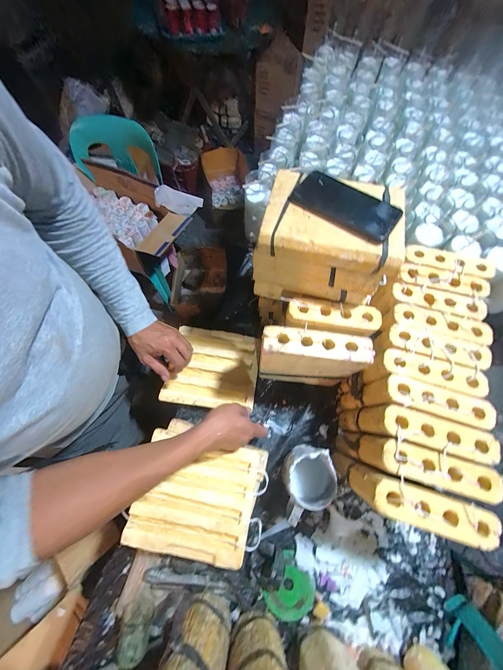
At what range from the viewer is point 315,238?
35.4cm

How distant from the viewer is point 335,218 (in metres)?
0.362

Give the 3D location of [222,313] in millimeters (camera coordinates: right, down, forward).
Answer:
(-177, -131, 1482)

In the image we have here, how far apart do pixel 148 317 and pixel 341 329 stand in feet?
1.157

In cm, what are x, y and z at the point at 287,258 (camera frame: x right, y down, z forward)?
(5.6, -12.1, 38.5)

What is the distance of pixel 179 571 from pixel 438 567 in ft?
1.583

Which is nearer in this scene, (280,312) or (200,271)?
(280,312)

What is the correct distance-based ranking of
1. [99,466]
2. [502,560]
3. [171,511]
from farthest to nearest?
[502,560], [171,511], [99,466]

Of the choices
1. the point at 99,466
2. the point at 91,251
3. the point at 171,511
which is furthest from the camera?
the point at 171,511

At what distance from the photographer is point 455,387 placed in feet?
1.258

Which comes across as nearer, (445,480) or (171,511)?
(445,480)

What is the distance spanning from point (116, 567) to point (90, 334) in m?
0.458

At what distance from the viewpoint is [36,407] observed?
0.250m

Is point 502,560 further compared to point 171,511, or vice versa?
point 502,560

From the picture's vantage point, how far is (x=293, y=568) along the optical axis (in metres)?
0.454

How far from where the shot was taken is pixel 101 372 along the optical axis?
0.342m

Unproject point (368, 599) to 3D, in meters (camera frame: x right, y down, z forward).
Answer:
(0.213, 0.483, 0.444)

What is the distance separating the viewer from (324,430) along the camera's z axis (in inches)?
21.48

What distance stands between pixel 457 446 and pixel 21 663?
3.093 feet

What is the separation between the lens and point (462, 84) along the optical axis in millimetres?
857

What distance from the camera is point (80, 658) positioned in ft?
1.310

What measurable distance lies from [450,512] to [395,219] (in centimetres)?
41.2

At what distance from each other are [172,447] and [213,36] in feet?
5.694
